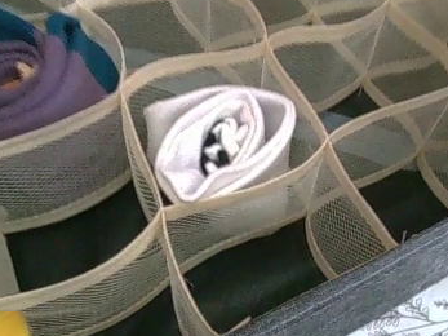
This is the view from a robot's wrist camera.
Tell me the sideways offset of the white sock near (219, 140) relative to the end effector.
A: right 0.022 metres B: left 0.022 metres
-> B
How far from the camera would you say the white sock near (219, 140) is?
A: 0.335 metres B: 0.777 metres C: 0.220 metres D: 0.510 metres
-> C
